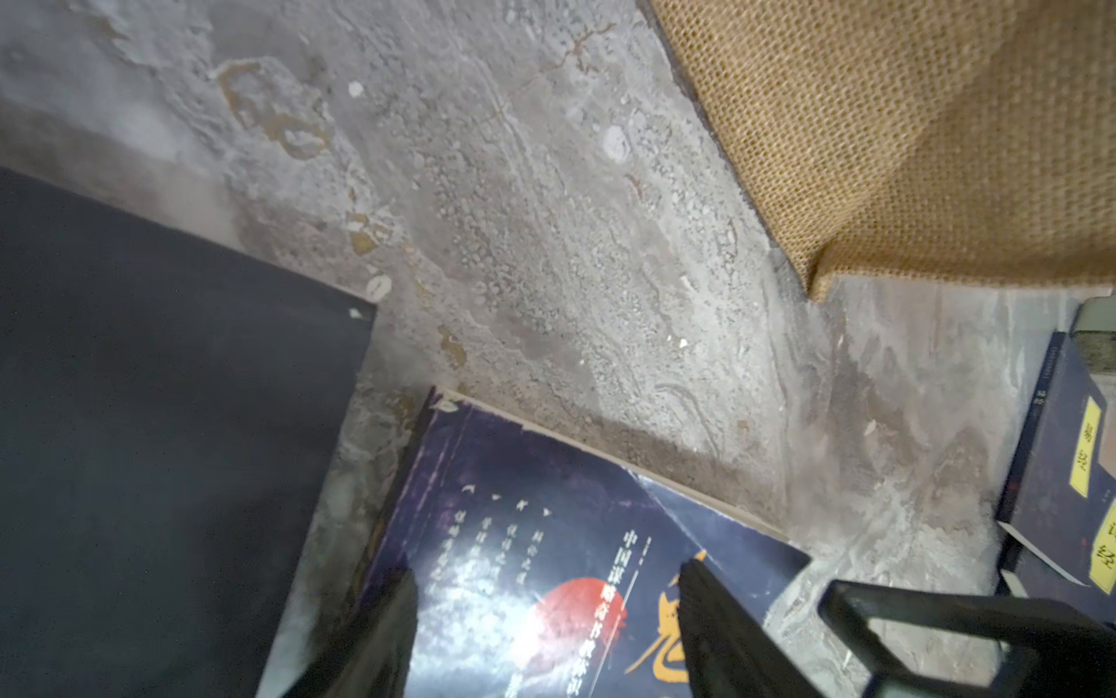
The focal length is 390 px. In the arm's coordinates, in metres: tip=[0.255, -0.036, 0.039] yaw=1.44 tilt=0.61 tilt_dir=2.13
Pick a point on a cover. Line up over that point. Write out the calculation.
Cover: at (544, 544)
Where the gripper would land: (530, 556)
Error right in the picture ~ 0.004 m
Error up in the picture ~ 0.002 m
Picture right, in the arm's axes = (cos(yaw), sin(yaw)) = (cos(1.44), sin(1.44)) = (0.130, 0.991)
Picture up, in the arm's axes = (-sin(yaw), cos(yaw)) = (-0.991, 0.130)
Move = error right * picture right + error up * picture up = 0.004 * (0.130, 0.991) + 0.002 * (-0.991, 0.130) = (-0.001, 0.004) m
Goal = tip + move = (0.255, -0.036) + (-0.001, 0.004) = (0.254, -0.032) m
Distance to move = sqrt((-0.001)**2 + 0.004**2) = 0.004 m
Lined up before moving (within 0.02 m)? 0.004 < 0.02, so yes
